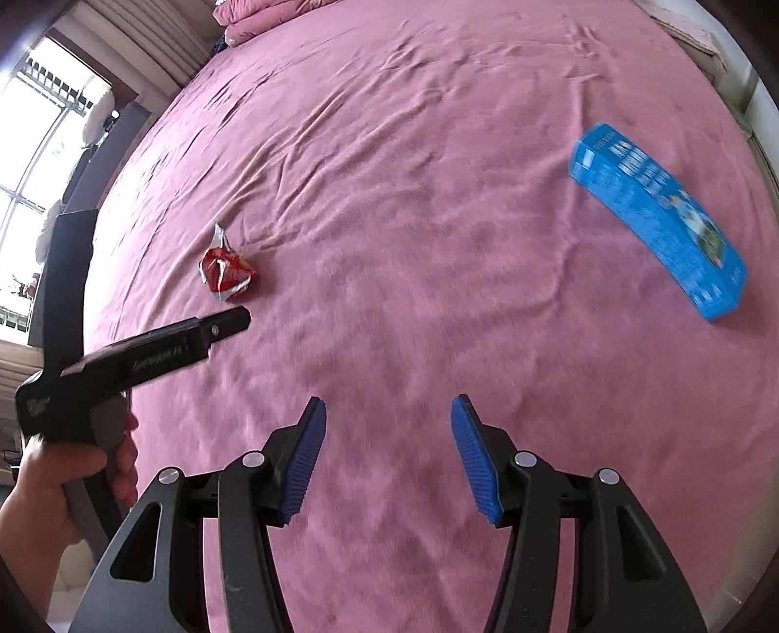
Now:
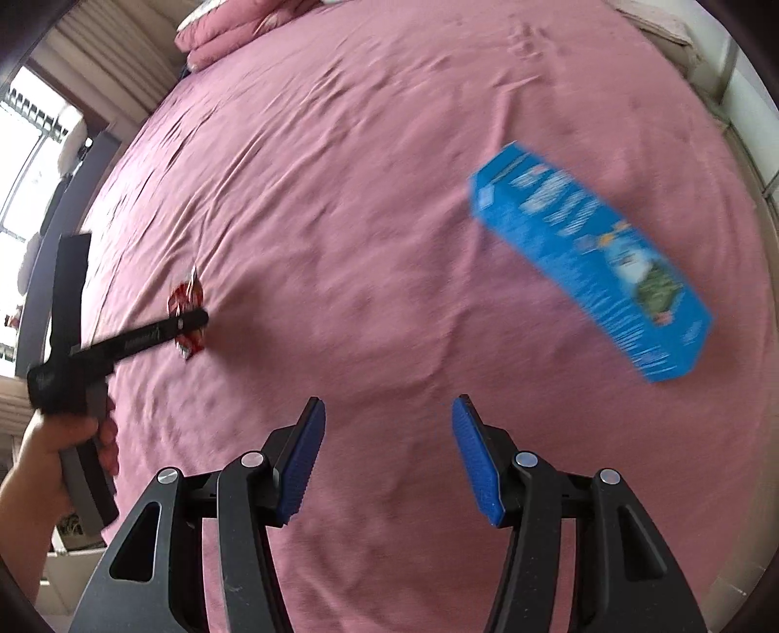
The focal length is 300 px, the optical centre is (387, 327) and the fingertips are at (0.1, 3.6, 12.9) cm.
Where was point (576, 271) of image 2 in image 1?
[655, 221]
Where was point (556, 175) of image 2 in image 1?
[636, 150]
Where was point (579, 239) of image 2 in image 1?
[660, 196]
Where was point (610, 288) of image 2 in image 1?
[680, 236]
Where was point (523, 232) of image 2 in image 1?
[616, 188]
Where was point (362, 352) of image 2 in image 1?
[488, 275]
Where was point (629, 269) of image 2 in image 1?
[693, 223]
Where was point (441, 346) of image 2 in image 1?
[558, 274]
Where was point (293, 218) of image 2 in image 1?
[396, 162]
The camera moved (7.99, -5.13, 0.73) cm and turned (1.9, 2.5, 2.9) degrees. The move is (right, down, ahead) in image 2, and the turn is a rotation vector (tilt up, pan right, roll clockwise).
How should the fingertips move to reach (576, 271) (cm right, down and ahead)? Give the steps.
Match in image 1: (655, 221)
Lens distortion: too large to triangulate
Depth: about 15.1 cm
Right of the camera: about 11.3 cm
Down from the camera: about -3.4 cm
Offset = (right, down, depth) - fingertips = (11.3, -3.4, 15.1) - (0.1, 3.6, 12.9) = (11.2, -7.0, 2.2) cm
Would closing now pinch that exact spot? no
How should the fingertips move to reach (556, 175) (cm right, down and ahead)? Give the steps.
Match in image 1: (636, 150)
Lens distortion: too large to triangulate
Depth: about 14.8 cm
Right of the camera: about 10.6 cm
Down from the camera: about -9.6 cm
Offset = (right, down, depth) - fingertips = (10.6, -9.6, 14.8) - (0.1, 3.6, 12.9) = (10.5, -13.2, 1.9) cm
Would closing now pinch that exact spot? no
